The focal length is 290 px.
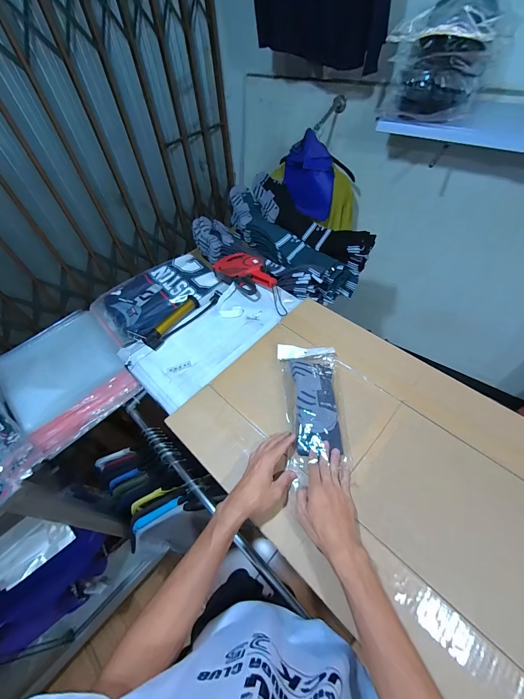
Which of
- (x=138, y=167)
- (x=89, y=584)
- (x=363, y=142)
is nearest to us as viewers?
(x=89, y=584)

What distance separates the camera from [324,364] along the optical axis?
66.2 cm

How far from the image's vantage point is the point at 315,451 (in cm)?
54.8

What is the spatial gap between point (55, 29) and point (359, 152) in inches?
52.23

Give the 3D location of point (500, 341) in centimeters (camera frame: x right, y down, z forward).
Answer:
(118.1, -4.1, 143.4)

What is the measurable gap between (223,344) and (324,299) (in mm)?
417

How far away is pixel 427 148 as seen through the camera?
1.23 metres

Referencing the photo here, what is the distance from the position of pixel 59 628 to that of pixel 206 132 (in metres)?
2.44

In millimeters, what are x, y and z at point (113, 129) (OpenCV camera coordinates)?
(-722, -1074, 1416)

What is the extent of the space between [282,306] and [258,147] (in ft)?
4.48

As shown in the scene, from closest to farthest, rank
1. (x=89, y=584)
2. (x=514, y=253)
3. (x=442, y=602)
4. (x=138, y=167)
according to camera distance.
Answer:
(x=442, y=602), (x=89, y=584), (x=514, y=253), (x=138, y=167)

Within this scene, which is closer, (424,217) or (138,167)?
(424,217)

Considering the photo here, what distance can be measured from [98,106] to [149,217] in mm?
542

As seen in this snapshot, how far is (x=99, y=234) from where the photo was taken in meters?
1.65

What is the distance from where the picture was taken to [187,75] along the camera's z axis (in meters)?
1.51

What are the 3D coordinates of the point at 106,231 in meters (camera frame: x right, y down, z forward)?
(-0.893, -0.677, 1.665)

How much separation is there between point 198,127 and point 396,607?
7.049 ft

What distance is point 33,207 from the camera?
4.698 feet

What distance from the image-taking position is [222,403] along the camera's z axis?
26.26 inches

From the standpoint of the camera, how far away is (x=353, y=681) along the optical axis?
0.41 meters

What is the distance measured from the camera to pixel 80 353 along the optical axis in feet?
3.06

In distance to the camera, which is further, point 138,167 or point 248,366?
point 138,167

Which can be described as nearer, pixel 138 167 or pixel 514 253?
pixel 514 253
